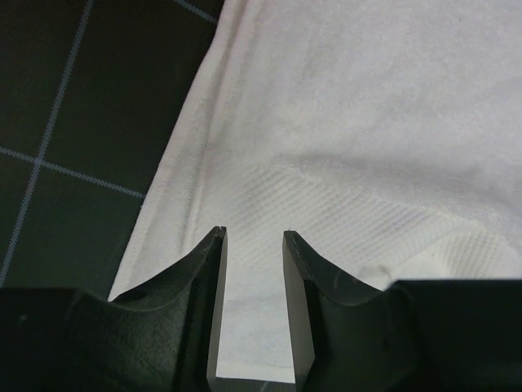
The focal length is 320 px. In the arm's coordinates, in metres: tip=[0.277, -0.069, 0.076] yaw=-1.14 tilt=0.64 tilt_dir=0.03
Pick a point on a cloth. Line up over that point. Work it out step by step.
Cloth: at (354, 124)
Where the gripper would land: (227, 197)
Offset right in the picture ~ 0.088 m
Offset up in the picture ~ 0.045 m
Picture right, in the arm's axes = (cos(yaw), sin(yaw)) = (cos(-1.14), sin(-1.14)) = (0.418, -0.909)
Picture up, in the arm's axes = (-sin(yaw), cos(yaw)) = (0.909, 0.418)
Move = offset right * picture right + offset up * picture up = 0.088 * (0.418, -0.909) + 0.045 * (0.909, 0.418) = (0.078, -0.061) m
Target = tip + move = (0.277, -0.069) + (0.078, -0.061) = (0.355, -0.130) m
Distance to move = sqrt(0.078**2 + (-0.061)**2) = 0.099 m
Already lined up (within 0.02 m)? 0.099 >= 0.02, so no
